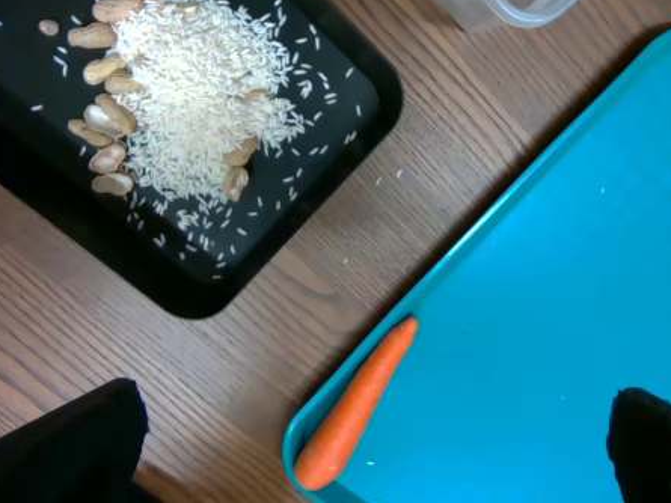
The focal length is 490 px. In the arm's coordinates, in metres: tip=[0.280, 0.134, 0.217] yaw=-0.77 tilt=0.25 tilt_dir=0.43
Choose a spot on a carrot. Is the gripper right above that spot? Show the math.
Carrot: at (327, 451)
Where the gripper would land: (344, 209)
Error right in the picture ≈ -0.012 m
Error up in the picture ≈ -0.157 m
Picture right, in the arm's axes = (cos(yaw), sin(yaw)) = (cos(-0.77), sin(-0.77)) = (0.718, -0.696)
Picture up, in the arm's axes = (-sin(yaw), cos(yaw)) = (0.696, 0.718)
Move = error right * picture right + error up * picture up = -0.012 * (0.718, -0.696) + (-0.157) * (0.696, 0.718) = (-0.118, -0.104) m
Goal = tip + move = (0.280, 0.134) + (-0.118, -0.104) = (0.162, 0.030) m
Distance to move = sqrt((-0.118)^2 + (-0.104)^2) = 0.157 m
Lined up (within 0.02 m)? 0.157 >= 0.02, so no
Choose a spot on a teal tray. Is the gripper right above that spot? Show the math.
Teal tray: at (653, 270)
Where the gripper would land: (344, 209)
Error right in the picture ≈ 0.216 m
Error up in the picture ≈ -0.043 m
Picture right, in the arm's axes = (cos(yaw), sin(yaw)) = (cos(-0.77), sin(-0.77)) = (0.718, -0.696)
Picture up, in the arm's axes = (-sin(yaw), cos(yaw)) = (0.696, 0.718)
Move = error right * picture right + error up * picture up = 0.216 * (0.718, -0.696) + (-0.043) * (0.696, 0.718) = (0.125, -0.181) m
Goal = tip + move = (0.280, 0.134) + (0.125, -0.181) = (0.405, -0.047) m
Distance to move = sqrt(0.125^2 + (-0.181)^2) = 0.220 m
Lined up (within 0.02 m)? 0.220 >= 0.02, so no
